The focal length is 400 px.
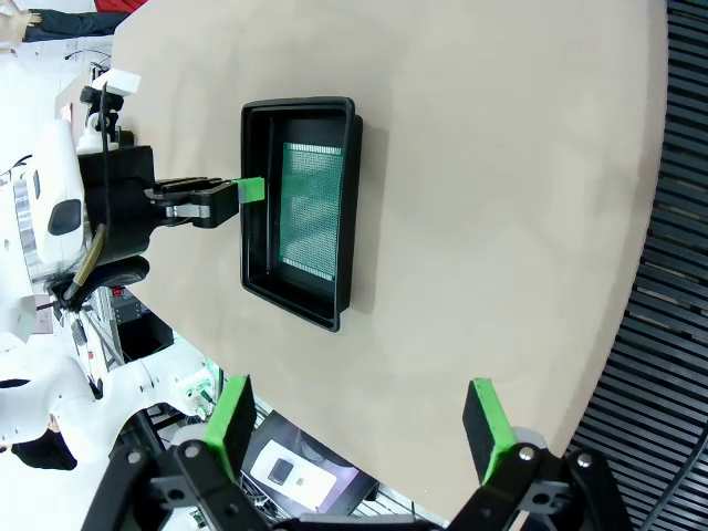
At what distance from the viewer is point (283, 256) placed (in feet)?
1.331

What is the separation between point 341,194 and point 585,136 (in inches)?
7.12

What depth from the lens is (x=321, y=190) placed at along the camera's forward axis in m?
0.353

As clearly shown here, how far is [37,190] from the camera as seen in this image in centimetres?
19.2

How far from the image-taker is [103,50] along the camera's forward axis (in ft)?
8.208

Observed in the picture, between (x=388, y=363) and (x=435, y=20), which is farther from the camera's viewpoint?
(x=388, y=363)

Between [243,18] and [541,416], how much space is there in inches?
19.28

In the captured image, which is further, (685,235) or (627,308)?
(627,308)

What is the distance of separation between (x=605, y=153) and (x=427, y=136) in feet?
0.417

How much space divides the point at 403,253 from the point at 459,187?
7.2 centimetres

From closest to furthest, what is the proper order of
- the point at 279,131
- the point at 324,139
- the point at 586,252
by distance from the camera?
the point at 586,252
the point at 324,139
the point at 279,131

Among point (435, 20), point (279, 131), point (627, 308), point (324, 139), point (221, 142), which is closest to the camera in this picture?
point (627, 308)

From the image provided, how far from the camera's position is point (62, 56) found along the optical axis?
225.0 cm

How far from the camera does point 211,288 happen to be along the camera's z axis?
1.719 feet

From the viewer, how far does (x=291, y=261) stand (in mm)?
400

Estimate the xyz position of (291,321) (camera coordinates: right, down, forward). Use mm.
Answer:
(-67, 48, 424)

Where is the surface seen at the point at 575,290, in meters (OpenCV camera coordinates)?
(0.143, 0.009, 0.227)

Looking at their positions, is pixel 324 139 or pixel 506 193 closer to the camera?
pixel 506 193

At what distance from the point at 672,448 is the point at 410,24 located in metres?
0.348

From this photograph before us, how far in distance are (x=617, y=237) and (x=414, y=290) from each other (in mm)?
160

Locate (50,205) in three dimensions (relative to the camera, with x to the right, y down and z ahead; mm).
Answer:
(-185, -44, 189)

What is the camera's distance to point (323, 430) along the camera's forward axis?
436 millimetres

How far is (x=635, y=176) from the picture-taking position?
0.612 ft
